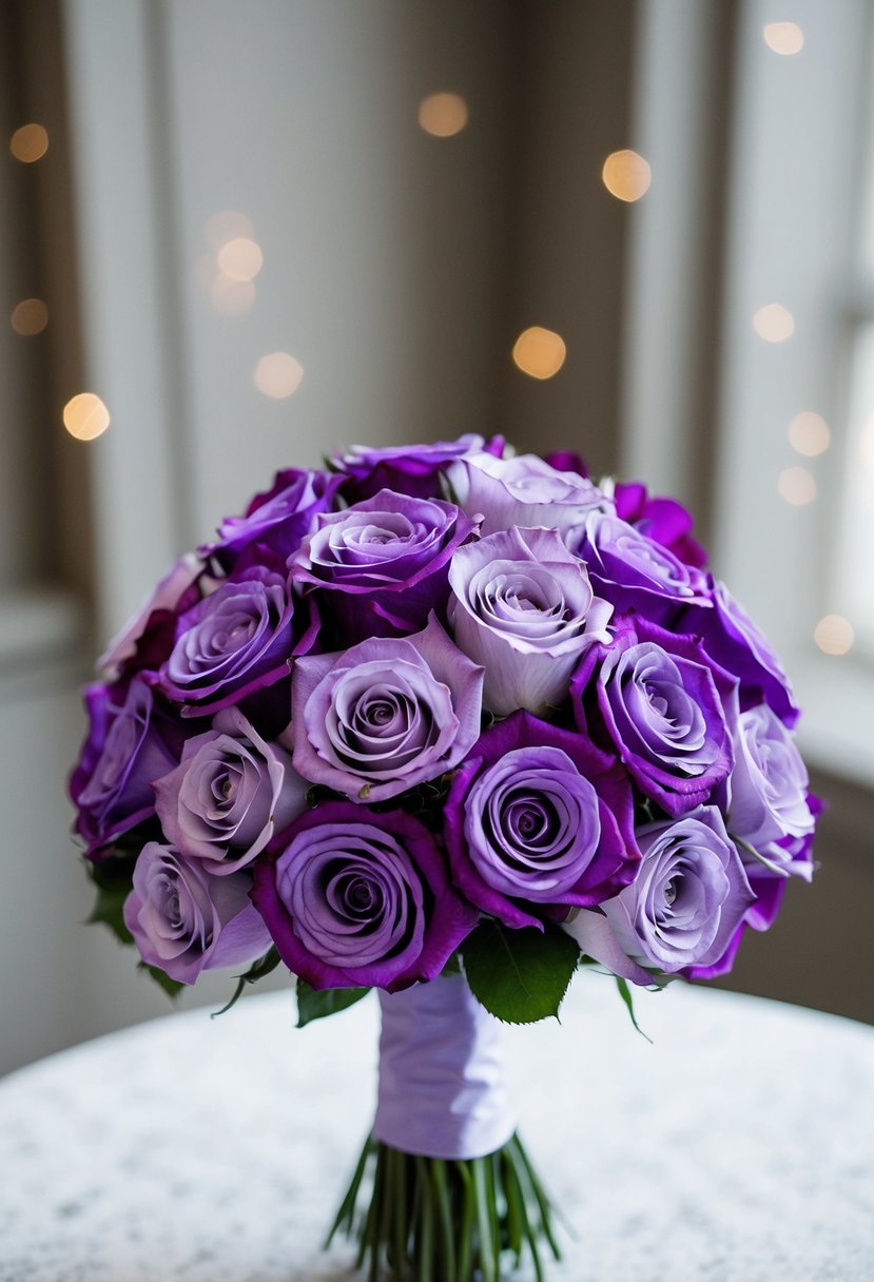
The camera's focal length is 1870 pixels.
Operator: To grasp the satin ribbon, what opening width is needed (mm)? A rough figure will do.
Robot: 44
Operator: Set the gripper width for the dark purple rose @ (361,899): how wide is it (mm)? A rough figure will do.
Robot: 65
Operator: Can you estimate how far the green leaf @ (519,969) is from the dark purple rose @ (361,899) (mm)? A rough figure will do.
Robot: 55
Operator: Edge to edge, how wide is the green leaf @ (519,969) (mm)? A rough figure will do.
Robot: 34
